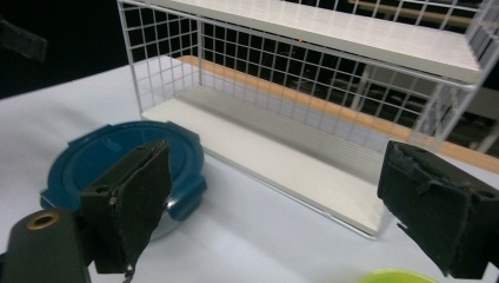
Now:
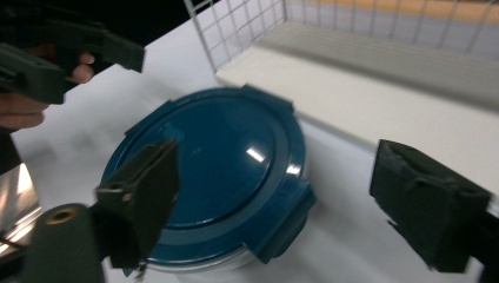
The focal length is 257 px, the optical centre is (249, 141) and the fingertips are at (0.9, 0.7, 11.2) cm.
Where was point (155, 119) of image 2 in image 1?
[97, 135]
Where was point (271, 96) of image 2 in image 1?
[187, 130]
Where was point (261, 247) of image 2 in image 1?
[173, 208]
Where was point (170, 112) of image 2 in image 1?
[110, 132]
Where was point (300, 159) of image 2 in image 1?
[200, 166]
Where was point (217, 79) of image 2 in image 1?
[142, 117]
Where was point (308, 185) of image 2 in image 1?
[204, 179]
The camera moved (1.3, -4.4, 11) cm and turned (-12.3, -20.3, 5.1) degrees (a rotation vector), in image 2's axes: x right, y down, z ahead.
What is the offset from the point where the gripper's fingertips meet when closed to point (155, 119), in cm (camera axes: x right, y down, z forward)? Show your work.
Same point in image 1: (97, 135)
Lens distortion: small
Corrected for the turn = (97, 135) rotated by (12.3, 20.3, -5.1) degrees = (198, 91)
Parallax in x = 198 − 155 = 43 px
Pixels from centre = 198 − 249 = -51 px
Depth = (focal length × move right − pixels from centre × move ahead) ÷ parallax = (257 × 1.3 − (-51) × 11) ÷ 43 = (334.1 − (-561)) ÷ 43 = 895.1 ÷ 43 = 20.8 cm
Right of the camera = (x − centre x) × depth ÷ focal length = (155 − 249) × 20.8 ÷ 257 = -7.6 cm
Down from the camera = (y − centre y) × depth ÷ focal length = (119 − 141) × 20.8 ÷ 257 = -1.8 cm
From the fingertips = (right, down, depth) − fingertips = (-7.6, -1.8, 20.8) − (0.9, 0.7, 11.2) = (-8.5, -2.5, 9.6) cm
Between the fingers? no
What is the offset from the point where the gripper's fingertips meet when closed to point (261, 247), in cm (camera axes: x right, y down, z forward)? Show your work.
Same point in image 1: (173, 208)
Lens distortion: small
Corrected for the turn = (173, 208) rotated by (12.3, 20.3, -5.1) degrees = (271, 152)
Parallax in y = 152 − 247 = -95 px
Pixels from centre = 152 − 141 = 11 px
Depth = (focal length × move down − pixels from centre × move ahead) ÷ parallax = (257 × (-4.4) − 11 × 11) ÷ (-95) = (-1130.8 − 121) ÷ (-95) = -1251.8 ÷ (-95) = 13.2 cm
Right of the camera = (x − centre x) × depth ÷ focal length = (261 − 249) × 13.2 ÷ 257 = 0.6 cm
Down from the camera = (y − centre y) × depth ÷ focal length = (247 − 141) × 13.2 ÷ 257 = 5.4 cm
From the fingertips = (right, down, depth) − fingertips = (0.6, 5.4, 13.2) − (0.9, 0.7, 11.2) = (-0.3, 4.7, 2.0) cm
Between the fingers? no
